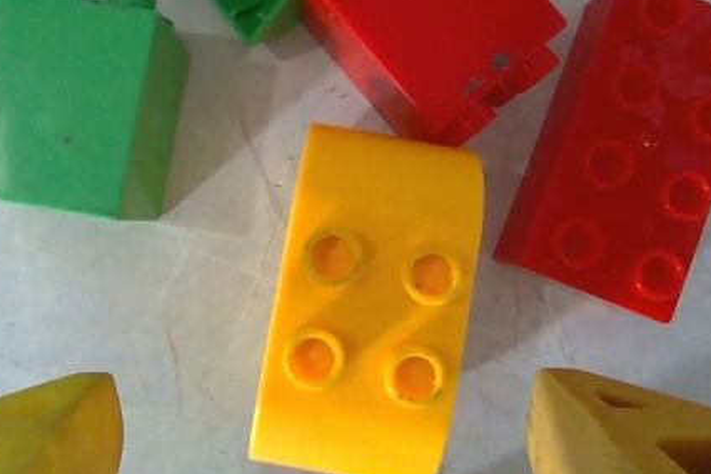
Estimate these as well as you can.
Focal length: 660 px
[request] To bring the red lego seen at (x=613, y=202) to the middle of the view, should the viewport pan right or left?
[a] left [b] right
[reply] [b]
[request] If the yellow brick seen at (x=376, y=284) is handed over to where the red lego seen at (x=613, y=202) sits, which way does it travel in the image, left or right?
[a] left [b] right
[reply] [b]
